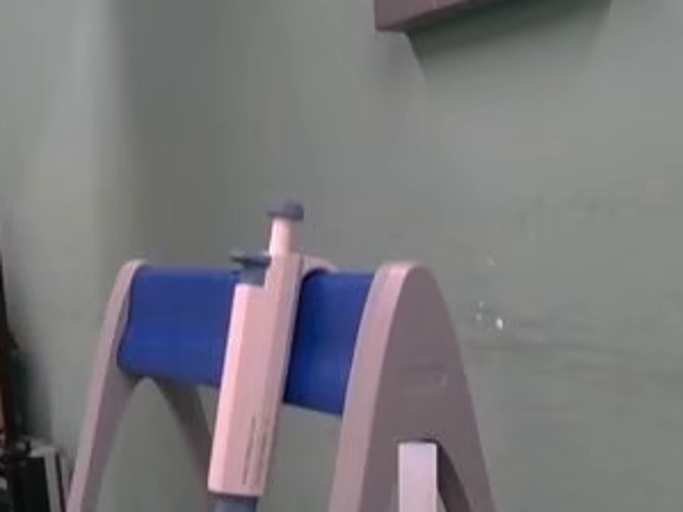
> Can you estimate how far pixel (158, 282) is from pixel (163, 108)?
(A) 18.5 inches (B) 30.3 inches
B
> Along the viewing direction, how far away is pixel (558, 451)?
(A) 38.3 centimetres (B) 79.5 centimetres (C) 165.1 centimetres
B
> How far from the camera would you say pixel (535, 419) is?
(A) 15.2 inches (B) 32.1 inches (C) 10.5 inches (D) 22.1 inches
B
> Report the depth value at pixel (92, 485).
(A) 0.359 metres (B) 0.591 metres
B
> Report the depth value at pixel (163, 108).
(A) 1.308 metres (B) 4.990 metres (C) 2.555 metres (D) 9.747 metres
A
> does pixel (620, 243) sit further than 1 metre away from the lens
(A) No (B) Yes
A
